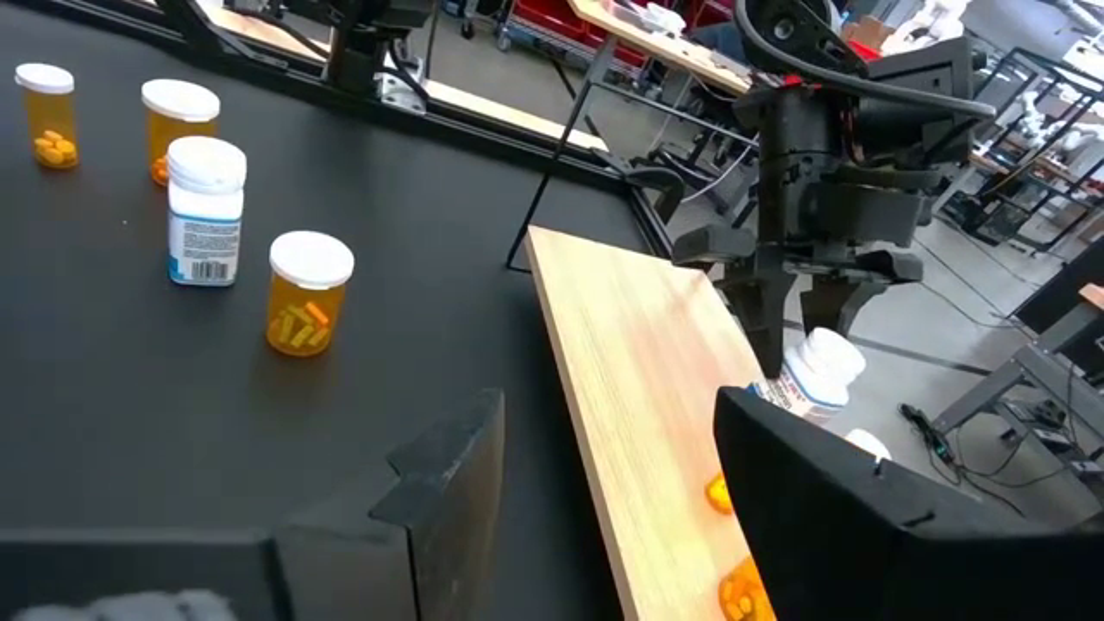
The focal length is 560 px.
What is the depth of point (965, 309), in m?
3.931
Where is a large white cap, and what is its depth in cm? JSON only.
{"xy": [43, 78], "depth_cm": 34.7}
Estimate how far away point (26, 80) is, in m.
0.341
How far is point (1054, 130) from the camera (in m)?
3.892
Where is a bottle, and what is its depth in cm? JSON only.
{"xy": [204, 157], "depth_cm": 31.7}
